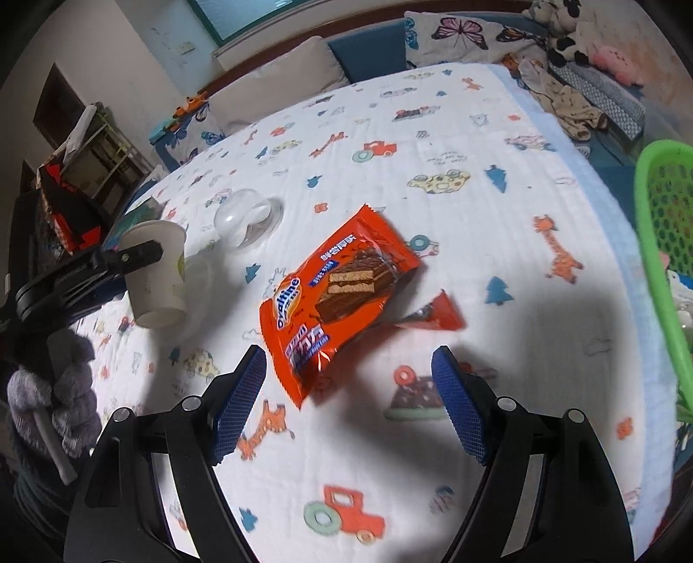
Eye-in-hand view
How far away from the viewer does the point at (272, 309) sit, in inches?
approx. 6.3 in
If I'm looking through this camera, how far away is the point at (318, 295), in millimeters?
approx. 145 mm
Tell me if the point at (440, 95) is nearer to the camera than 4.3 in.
no
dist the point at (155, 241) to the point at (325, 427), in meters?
approx. 0.202 m
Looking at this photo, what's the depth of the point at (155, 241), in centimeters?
approx. 18.7 cm
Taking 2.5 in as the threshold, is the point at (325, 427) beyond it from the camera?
yes
